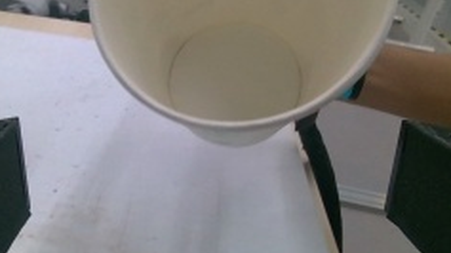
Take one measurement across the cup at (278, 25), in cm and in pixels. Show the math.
Actual size ≈ 6.7 cm
Endpoints: (94, 25), (389, 25)
Apparent size = 389 − 94 = 295 px
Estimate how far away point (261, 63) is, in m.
0.16
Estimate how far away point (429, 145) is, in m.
0.09
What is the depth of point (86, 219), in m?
0.28
